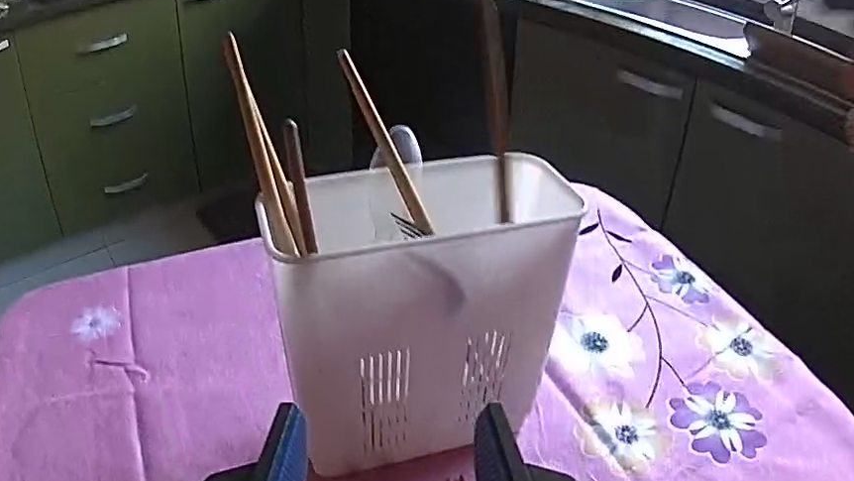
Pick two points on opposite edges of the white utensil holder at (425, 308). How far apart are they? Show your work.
Physical size ≈ 13.6 cm
Edges: (282, 335), (565, 277)
Size in the image = √((565 - 282)² + (335 - 277)²) = 289 px
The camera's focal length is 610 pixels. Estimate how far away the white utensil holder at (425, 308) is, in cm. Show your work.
Depth = focal length · physical size / size in the image = 610 · 13.6 / 289 = 28.7 cm
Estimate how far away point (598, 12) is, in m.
1.011
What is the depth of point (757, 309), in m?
0.896
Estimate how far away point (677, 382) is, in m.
0.392
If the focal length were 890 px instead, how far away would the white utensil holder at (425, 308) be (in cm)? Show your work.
Depth = focal length · physical size / size in the image = 890 · 13.6 / 289 = 41.9 cm
